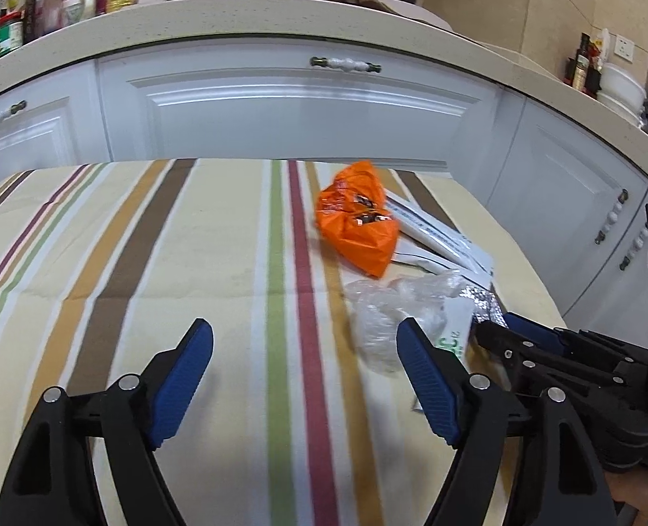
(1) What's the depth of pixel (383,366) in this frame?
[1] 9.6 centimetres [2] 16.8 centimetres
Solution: 2
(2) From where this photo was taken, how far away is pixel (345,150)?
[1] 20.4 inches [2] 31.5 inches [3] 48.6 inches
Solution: 1
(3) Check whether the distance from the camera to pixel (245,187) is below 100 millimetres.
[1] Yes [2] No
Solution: 2
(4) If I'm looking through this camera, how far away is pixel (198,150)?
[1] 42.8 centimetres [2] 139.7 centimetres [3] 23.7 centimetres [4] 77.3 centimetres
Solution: 1
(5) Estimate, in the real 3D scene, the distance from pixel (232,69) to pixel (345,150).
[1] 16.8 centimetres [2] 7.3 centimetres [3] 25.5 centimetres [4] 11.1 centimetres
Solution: 3
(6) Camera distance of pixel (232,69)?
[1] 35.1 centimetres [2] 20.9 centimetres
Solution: 1
